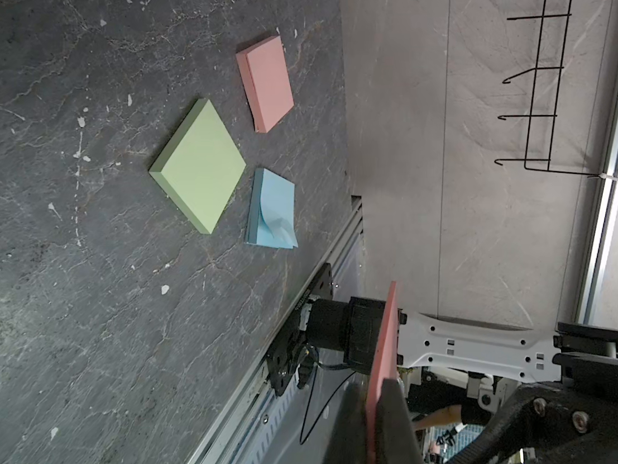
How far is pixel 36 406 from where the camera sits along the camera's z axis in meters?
0.242

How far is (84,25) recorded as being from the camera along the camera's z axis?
23.2 cm

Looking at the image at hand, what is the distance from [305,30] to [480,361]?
45.2 cm

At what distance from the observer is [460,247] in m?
0.769

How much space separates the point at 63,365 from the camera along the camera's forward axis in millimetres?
253

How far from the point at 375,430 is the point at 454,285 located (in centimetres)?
80.5

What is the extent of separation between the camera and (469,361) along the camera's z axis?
43.9 cm

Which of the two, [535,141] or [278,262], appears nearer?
[278,262]

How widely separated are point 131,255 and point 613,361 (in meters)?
0.285

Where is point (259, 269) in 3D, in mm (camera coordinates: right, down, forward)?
(-52, 37, 446)

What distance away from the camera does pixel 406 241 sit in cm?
81.8

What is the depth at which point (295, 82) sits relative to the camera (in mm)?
479

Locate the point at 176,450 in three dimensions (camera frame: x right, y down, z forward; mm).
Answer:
(-106, 168, 355)

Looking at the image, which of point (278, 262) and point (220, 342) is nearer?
point (220, 342)

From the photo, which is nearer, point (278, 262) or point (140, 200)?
point (140, 200)

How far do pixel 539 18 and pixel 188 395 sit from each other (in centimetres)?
68.0

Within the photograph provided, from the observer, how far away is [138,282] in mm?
293

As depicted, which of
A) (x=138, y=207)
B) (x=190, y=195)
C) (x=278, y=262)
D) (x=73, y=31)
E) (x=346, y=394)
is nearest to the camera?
(x=346, y=394)

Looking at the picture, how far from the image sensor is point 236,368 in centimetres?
42.7

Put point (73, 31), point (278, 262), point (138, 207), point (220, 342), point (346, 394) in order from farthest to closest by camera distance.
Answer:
point (278, 262), point (220, 342), point (138, 207), point (73, 31), point (346, 394)

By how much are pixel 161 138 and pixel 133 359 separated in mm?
148

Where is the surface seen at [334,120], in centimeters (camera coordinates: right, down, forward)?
(4.5, -17.7, 62.0)

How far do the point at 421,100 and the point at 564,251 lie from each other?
400 mm
